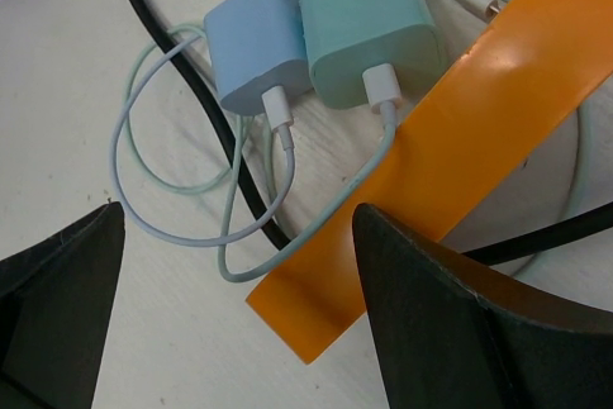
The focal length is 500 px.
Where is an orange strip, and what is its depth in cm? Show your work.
Pixel: (566, 31)
Endpoints: (423, 101), (505, 174)
Apparent size = sqrt((505 - 423)^2 + (174 - 101)^2) = 110 px
Actual size: about 2.9 cm
Distance from the camera = focal length * actual size / apparent size = 500 * 2.9 / 110 = 13.2 cm
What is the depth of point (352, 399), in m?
0.220
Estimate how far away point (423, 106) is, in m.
0.141
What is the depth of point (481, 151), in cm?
13.6
